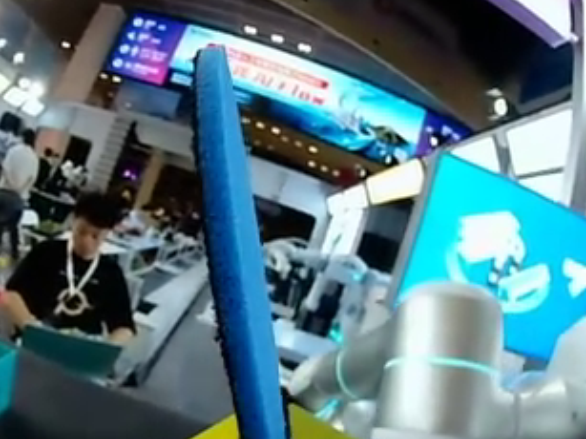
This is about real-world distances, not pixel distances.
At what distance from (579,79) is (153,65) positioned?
687.7 centimetres

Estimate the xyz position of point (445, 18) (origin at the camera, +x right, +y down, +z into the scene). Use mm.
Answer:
(2440, -3243, 5562)

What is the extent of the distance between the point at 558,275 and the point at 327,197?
564.5 centimetres

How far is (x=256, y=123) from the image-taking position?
22.884 ft

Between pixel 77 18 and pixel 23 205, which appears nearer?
pixel 23 205

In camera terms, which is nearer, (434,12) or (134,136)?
(434,12)

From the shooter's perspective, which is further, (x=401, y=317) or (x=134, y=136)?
(x=134, y=136)

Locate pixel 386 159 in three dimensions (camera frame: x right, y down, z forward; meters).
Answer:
(1.620, -1.054, 6.847)

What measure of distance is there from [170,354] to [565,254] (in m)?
3.341

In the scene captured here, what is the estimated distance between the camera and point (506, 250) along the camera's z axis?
1.459 m

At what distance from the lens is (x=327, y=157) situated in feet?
23.274

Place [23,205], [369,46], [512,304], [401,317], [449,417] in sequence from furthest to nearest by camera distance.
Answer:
[369,46] > [23,205] > [512,304] > [401,317] > [449,417]

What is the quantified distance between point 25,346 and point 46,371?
21.0 centimetres

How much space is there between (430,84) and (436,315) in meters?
5.907

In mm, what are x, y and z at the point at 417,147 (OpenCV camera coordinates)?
(2181, -1278, 6825)

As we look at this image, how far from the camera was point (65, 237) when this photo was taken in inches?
64.63

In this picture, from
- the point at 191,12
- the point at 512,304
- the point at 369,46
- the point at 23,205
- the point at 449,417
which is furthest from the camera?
the point at 191,12

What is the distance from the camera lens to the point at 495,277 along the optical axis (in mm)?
1454

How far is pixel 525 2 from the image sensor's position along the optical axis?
162.0 centimetres

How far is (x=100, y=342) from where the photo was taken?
1.147 m

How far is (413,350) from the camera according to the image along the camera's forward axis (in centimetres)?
35.2

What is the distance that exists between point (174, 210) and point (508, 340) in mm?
6066

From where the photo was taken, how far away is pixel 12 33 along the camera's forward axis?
607.3 cm
